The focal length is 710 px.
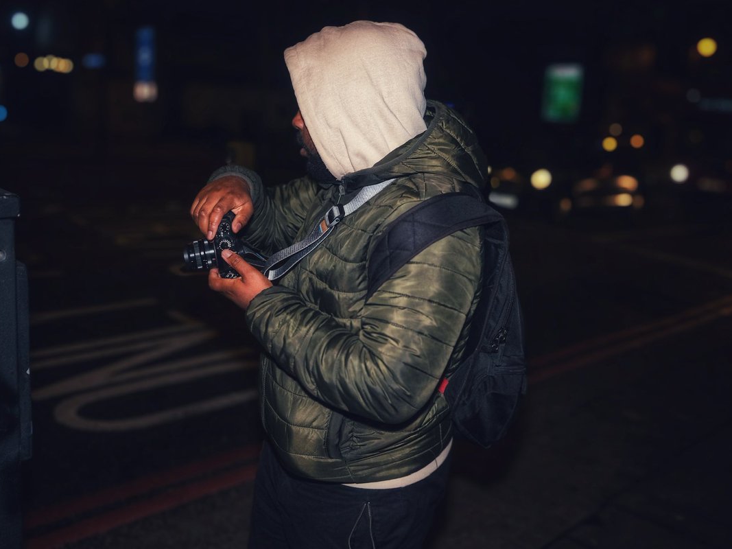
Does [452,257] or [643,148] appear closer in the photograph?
[452,257]

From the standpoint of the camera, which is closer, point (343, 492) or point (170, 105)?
point (343, 492)

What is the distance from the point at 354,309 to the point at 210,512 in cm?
222

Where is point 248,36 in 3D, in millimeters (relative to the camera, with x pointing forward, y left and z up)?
(37313, 6153, 12464)

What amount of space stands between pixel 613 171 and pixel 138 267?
31.5 ft

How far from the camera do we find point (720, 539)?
11.4 feet

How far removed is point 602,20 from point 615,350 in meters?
16.7

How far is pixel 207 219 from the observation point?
78.6 inches

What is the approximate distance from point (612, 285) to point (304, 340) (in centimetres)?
795

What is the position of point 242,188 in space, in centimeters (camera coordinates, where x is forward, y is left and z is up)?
(224, 39, 27)

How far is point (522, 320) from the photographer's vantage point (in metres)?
1.99

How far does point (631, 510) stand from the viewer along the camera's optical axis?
3691 millimetres

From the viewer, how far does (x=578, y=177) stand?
1367 centimetres

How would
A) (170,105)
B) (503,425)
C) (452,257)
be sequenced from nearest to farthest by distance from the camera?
(452,257) → (503,425) → (170,105)

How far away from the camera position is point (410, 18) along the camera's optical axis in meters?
13.7

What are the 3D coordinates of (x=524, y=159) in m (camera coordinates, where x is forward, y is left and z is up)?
(13.65, -3.01, 2.19)

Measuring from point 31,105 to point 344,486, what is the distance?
42.6 metres

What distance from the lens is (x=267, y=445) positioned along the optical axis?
7.11 ft

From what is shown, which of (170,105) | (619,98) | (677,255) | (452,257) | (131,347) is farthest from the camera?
(170,105)

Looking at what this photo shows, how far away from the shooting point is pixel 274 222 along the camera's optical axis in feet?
8.05

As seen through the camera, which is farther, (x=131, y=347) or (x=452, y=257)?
(x=131, y=347)

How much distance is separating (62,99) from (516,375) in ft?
132

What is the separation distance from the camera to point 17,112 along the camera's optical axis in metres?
39.8
